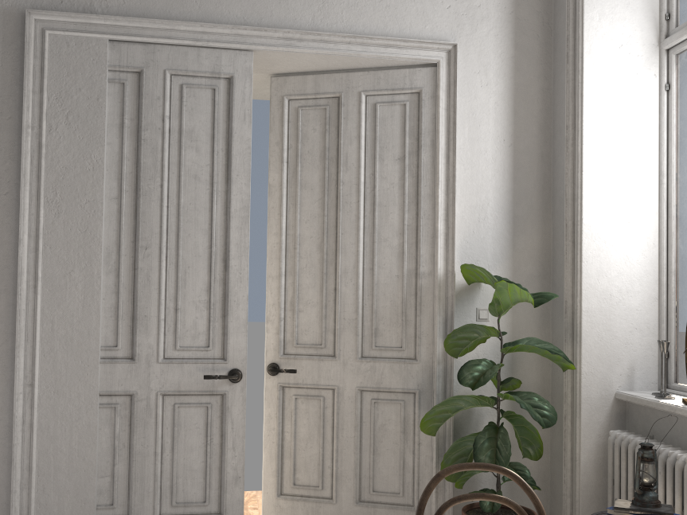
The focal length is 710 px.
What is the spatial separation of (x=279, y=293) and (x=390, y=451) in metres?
1.16

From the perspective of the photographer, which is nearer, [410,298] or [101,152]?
[101,152]

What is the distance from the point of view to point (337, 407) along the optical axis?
420 centimetres

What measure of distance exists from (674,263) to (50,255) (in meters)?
3.37

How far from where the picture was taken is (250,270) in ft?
147

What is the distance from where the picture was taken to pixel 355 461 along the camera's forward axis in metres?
4.15

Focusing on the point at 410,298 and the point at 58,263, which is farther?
the point at 410,298

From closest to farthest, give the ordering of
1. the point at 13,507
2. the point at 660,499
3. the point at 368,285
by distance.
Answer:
the point at 660,499 < the point at 13,507 < the point at 368,285

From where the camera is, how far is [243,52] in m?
4.02

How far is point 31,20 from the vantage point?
380 centimetres

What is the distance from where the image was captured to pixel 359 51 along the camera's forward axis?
13.4 feet

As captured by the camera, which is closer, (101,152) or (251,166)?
(101,152)

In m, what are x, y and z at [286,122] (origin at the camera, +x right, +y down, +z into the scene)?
(-0.35, -0.84, 4.41)

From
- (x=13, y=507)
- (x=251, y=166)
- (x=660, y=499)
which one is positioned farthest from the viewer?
(x=251, y=166)

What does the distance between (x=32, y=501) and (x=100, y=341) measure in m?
0.90

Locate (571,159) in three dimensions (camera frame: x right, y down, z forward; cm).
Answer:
(128, -55, 397)

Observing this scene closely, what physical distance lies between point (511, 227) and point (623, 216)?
2.04ft

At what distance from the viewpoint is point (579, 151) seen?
3907 millimetres

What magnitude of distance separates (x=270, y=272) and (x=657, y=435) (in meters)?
2.34

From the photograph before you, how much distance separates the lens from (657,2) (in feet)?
13.2

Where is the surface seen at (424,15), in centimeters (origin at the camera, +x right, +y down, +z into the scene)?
(48, -142, 418)

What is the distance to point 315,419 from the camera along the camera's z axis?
4.25 metres

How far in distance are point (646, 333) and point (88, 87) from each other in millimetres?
3339
